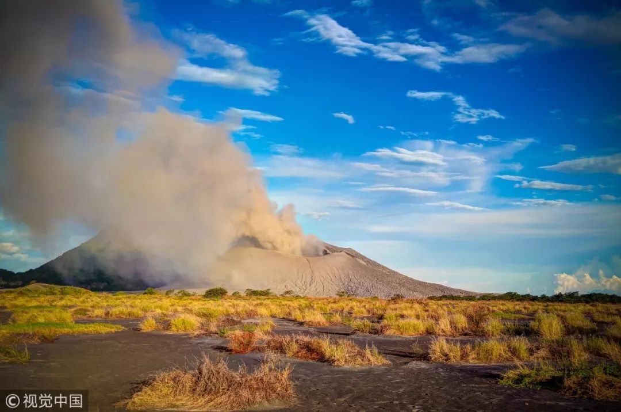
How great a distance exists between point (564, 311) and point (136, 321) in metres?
32.6

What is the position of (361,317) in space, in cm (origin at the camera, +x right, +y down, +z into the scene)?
(384, 831, 3009)

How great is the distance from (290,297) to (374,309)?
36.1 meters

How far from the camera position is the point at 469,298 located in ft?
232

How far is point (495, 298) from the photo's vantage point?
7381 cm

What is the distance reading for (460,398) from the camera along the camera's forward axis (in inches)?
325

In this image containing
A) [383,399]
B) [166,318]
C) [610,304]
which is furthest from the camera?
[610,304]

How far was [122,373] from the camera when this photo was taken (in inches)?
417

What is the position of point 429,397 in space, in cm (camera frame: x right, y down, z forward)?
(246, 398, 836)

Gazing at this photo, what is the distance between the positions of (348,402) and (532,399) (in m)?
3.68

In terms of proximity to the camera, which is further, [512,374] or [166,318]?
[166,318]

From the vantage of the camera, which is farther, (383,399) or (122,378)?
(122,378)

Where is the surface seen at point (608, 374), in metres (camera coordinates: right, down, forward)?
(6.48, 3.66, 8.78)

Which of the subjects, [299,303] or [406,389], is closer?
[406,389]

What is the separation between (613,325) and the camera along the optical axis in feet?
66.1

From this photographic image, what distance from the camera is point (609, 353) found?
12172 millimetres

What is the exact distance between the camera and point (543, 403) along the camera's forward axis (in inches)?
304

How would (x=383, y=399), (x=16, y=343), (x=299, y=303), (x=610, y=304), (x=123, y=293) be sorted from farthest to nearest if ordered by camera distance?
(x=123, y=293) > (x=610, y=304) > (x=299, y=303) > (x=16, y=343) > (x=383, y=399)

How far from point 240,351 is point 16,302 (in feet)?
113

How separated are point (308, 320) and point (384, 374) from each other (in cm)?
1396

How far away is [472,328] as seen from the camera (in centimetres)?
1942

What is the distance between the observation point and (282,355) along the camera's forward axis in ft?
44.2

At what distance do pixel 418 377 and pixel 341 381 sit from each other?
204cm
